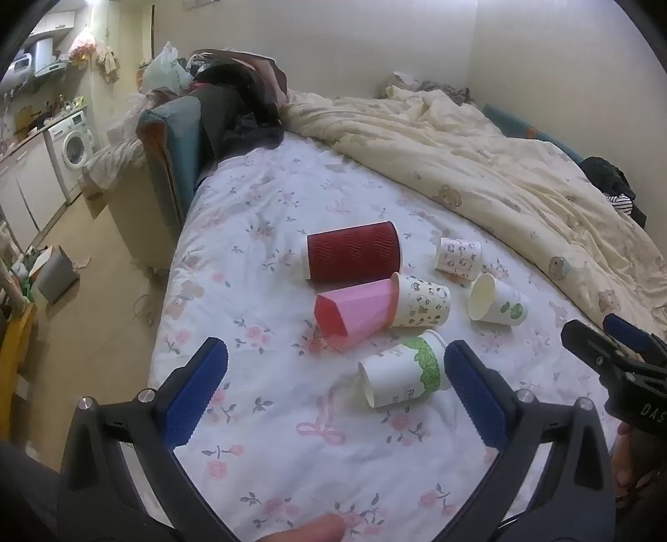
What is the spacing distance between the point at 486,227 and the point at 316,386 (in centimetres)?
45.6

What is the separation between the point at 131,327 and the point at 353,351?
940 millimetres

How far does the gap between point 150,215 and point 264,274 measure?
57.7cm

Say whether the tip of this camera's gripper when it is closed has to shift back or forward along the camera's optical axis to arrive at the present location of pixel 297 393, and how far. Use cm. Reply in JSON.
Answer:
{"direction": "forward", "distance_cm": 11.3}

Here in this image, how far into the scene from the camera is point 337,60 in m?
1.15

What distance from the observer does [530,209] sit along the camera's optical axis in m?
0.48

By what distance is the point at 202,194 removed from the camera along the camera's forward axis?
18.00 inches

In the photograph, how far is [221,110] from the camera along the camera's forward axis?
0.59 metres

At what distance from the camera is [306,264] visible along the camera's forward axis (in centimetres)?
33.0

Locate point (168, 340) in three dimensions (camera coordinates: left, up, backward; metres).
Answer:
(0.196, -0.085, -0.247)

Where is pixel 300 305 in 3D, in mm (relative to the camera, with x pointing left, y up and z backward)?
(45, -49, -328)

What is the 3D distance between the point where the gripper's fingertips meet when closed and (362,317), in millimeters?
138

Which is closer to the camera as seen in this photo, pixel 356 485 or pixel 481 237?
pixel 356 485

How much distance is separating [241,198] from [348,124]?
42.4 cm

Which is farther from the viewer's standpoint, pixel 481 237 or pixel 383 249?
pixel 481 237

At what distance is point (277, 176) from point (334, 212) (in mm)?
179

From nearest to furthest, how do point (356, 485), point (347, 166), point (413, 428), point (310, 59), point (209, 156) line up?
1. point (356, 485)
2. point (413, 428)
3. point (209, 156)
4. point (347, 166)
5. point (310, 59)

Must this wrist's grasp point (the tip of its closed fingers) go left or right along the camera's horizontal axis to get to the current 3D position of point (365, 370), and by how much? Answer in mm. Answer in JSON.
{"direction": "right", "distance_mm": 29}

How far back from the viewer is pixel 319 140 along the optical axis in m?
0.79

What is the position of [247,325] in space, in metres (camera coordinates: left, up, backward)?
(0.107, -0.070, -0.294)

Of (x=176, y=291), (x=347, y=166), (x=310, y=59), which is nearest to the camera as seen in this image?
(x=176, y=291)

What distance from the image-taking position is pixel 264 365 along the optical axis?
261mm

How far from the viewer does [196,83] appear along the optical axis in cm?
72.4

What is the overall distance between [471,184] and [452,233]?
142 millimetres

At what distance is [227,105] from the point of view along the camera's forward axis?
0.65m

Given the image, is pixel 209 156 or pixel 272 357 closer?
pixel 272 357

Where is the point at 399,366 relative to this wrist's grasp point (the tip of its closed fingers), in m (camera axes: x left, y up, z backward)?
(-0.060, -0.057, -0.091)
